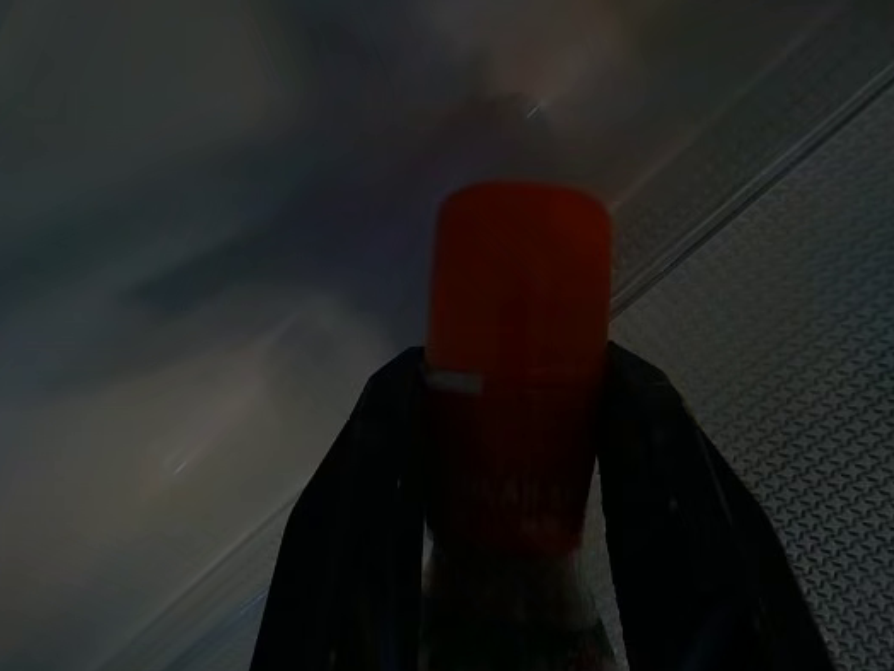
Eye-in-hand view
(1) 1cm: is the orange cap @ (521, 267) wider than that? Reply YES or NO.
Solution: YES
